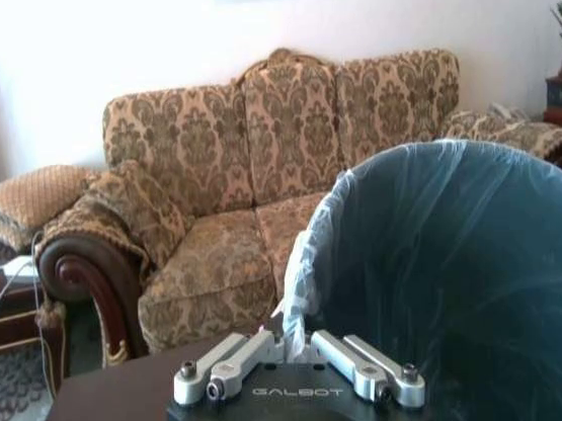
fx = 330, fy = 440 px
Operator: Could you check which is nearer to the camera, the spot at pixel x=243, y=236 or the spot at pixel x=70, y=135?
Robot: spot at pixel x=243, y=236
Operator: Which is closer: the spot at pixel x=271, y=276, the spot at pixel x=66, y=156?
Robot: spot at pixel x=271, y=276
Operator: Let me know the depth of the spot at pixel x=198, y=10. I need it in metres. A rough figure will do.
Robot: 1.9
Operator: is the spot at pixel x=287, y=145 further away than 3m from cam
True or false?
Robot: False.
